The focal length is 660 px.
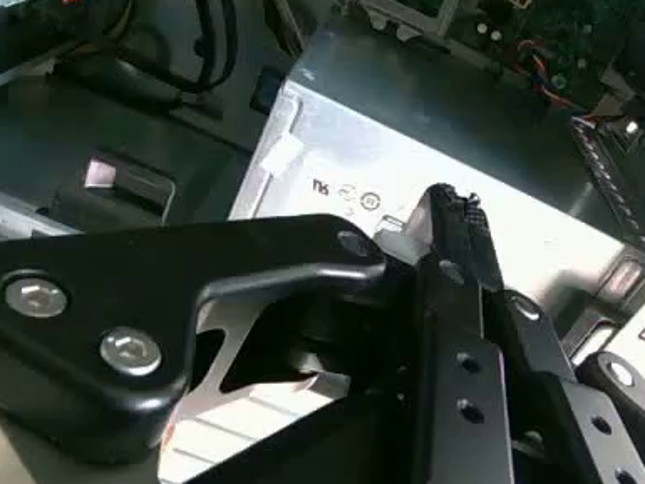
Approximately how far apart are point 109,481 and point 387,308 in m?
0.05

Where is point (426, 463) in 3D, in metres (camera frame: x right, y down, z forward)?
(0.011, 0.024, 0.070)

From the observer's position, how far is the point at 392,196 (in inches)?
8.79

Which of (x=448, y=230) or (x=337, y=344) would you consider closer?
(x=337, y=344)

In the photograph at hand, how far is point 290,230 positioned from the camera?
0.11 m

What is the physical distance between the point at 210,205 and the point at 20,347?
25.2cm

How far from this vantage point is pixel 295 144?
0.718 feet

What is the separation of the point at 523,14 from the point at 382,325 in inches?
10.23

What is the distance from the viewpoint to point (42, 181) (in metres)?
0.29

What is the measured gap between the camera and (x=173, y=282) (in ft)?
0.29

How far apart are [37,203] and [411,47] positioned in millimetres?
178

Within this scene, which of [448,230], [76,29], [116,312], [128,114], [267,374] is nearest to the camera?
[116,312]

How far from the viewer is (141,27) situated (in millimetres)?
365

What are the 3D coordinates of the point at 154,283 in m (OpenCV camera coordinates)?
(-0.021, 0.005, 0.087)

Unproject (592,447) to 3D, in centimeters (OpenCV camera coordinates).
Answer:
(3.5, 2.7, 8.2)

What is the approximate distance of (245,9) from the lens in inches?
13.73

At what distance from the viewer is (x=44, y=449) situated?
0.242 ft

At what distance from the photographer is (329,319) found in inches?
4.35

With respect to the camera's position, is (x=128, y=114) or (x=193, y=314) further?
(x=128, y=114)

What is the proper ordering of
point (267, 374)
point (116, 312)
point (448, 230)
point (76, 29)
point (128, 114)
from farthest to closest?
point (128, 114) > point (76, 29) > point (448, 230) > point (267, 374) > point (116, 312)

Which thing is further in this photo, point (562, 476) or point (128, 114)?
point (128, 114)

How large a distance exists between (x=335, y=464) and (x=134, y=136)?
30.7cm

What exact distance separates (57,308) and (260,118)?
30.9 cm
